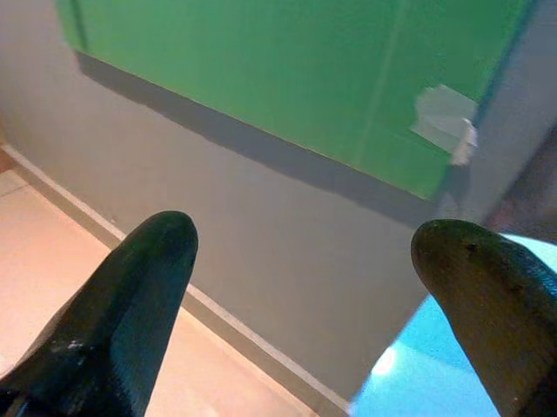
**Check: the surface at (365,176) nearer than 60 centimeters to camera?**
yep

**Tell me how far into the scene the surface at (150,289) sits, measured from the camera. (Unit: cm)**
7.1 centimeters

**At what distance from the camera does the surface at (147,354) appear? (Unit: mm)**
72 millimeters

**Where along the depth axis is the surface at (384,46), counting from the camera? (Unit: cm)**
28.6 centimeters

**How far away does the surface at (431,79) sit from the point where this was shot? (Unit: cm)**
27.9 centimeters

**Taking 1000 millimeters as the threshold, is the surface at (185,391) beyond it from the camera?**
nope

